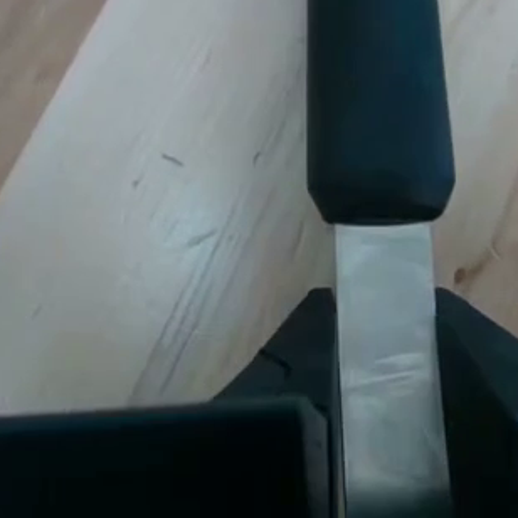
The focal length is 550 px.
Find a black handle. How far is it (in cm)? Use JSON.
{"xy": [380, 153], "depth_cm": 9.1}
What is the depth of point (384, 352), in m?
0.09
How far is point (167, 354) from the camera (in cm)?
11.1
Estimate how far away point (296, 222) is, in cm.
11.5
